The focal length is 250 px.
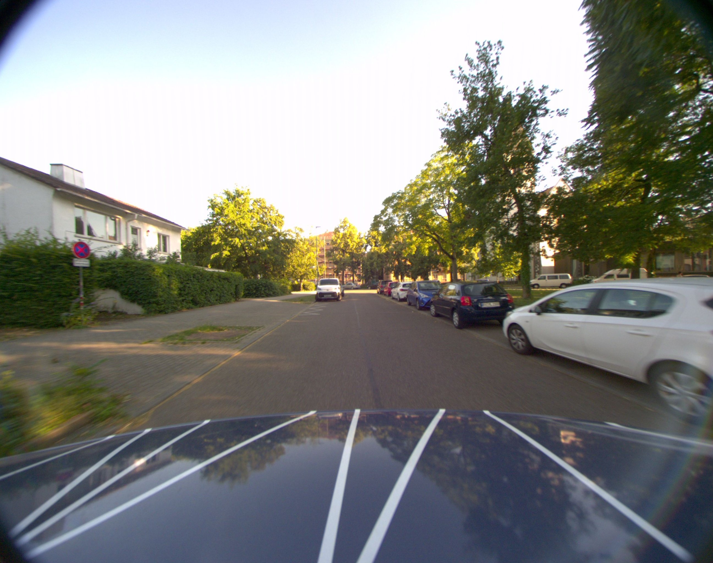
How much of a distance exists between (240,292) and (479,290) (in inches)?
708

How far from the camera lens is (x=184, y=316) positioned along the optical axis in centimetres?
1199

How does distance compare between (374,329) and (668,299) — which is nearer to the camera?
(668,299)

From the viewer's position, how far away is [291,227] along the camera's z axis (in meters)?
40.2

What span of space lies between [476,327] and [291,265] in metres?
34.0

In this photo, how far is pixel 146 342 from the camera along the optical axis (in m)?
6.91

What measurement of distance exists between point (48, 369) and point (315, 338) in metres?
5.33

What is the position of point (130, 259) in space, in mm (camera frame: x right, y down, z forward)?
(-12117, -1345, 13344)

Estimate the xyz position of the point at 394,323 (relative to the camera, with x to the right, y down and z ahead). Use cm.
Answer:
(137, 147, 943)

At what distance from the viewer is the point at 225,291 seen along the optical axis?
1791 cm

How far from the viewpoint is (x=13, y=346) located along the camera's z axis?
21.4 feet

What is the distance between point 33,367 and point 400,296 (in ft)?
52.7

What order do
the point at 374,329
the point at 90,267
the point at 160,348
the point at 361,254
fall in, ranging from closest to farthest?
the point at 160,348
the point at 374,329
the point at 90,267
the point at 361,254

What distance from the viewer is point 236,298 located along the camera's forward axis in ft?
66.5

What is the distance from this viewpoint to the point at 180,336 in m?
7.69

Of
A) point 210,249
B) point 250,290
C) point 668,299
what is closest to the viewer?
point 668,299

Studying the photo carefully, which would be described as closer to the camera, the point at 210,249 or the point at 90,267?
the point at 90,267

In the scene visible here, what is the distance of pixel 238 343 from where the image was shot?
6.84m

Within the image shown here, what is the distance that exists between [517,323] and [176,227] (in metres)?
23.9

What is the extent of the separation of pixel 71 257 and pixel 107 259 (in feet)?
19.8

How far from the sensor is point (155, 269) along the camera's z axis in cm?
1140

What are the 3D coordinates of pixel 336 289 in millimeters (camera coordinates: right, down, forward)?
(-1721, 412, 19823)

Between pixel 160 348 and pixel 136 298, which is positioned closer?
pixel 160 348
